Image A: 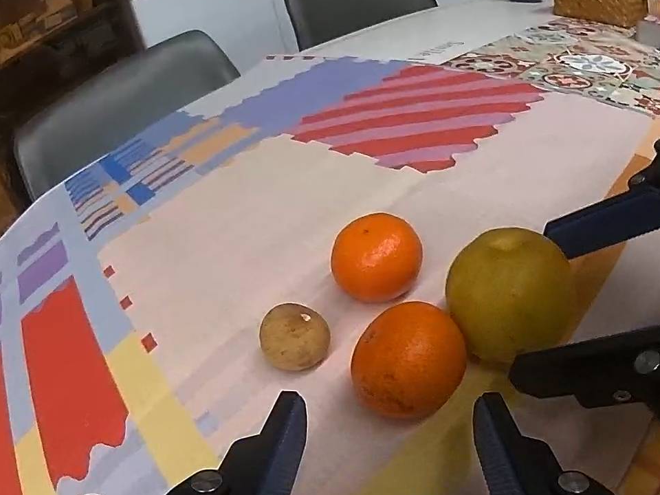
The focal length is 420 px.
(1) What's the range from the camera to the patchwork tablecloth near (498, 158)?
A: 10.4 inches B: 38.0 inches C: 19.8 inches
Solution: A
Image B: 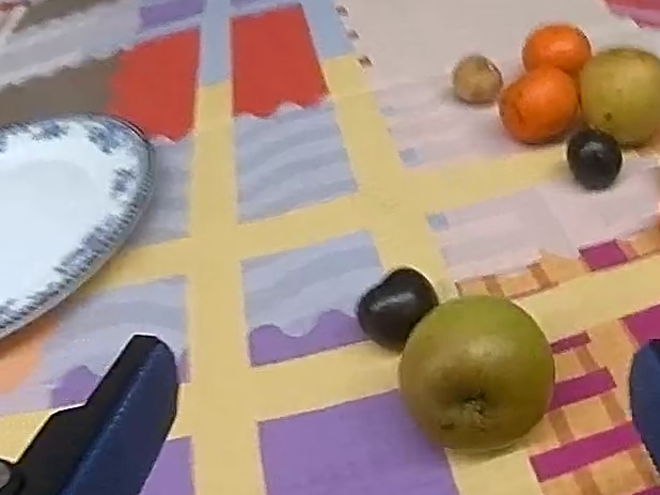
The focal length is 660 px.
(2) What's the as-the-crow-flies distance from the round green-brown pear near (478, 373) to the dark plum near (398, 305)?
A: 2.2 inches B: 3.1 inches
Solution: A
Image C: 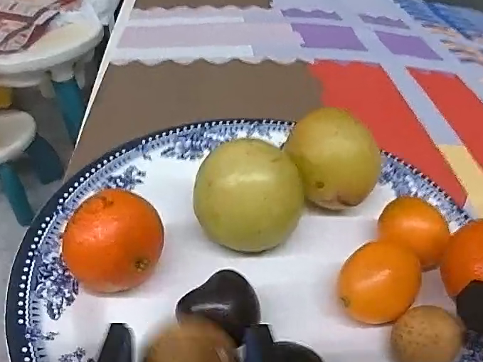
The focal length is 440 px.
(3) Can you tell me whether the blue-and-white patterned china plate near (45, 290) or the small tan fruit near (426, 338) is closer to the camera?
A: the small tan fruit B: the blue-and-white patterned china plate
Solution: A
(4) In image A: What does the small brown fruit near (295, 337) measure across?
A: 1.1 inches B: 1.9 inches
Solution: A
